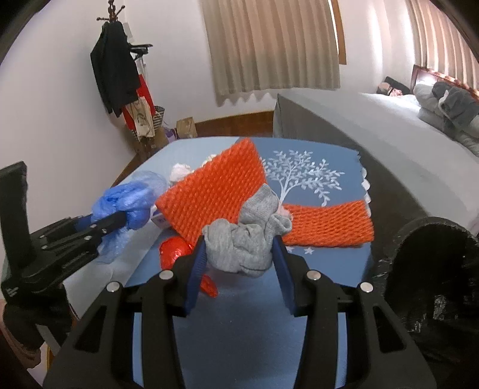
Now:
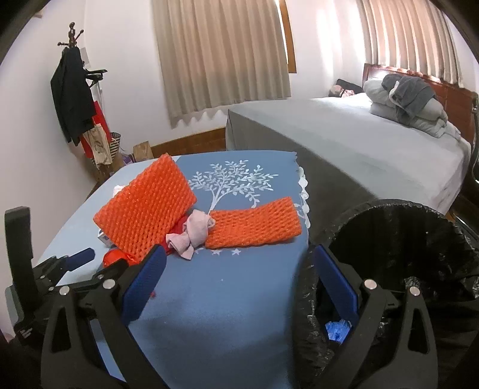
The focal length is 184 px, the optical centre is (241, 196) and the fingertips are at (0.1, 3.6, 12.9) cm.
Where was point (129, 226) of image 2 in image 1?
[197, 212]
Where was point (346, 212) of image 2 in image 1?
[408, 224]
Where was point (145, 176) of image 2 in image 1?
[222, 160]
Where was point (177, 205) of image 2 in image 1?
[250, 194]
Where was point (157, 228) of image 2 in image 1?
[226, 217]
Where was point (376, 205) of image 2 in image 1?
[431, 222]
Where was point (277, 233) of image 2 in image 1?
[351, 237]
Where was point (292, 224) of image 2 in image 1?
[366, 230]
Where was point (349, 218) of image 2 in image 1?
[410, 231]
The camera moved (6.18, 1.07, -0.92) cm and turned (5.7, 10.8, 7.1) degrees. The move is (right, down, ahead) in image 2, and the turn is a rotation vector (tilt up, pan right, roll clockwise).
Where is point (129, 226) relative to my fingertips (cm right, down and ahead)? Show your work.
Match in image 1: (197, 212)
Lens distortion: too large to triangulate
Estimated depth ≈ 21.2 cm
Right of the camera ≈ -15.1 cm
Down from the camera ≈ 4.0 cm
Offset = (right, down, depth) − fingertips = (-15.1, 4.0, 21.2) − (0.1, 3.6, 12.9) = (-15.2, 0.4, 8.3) cm
Between the fingers? no
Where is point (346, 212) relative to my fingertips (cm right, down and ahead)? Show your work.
Match in image 1: (408, 224)
Lens distortion: too large to triangulate
Estimated depth ≈ 23.1 cm
Right of the camera ≈ 15.0 cm
Down from the camera ≈ 2.3 cm
Offset = (right, down, depth) − fingertips = (15.0, 2.3, 23.1) − (0.1, 3.6, 12.9) = (14.9, -1.3, 10.2) cm
Between the fingers? no
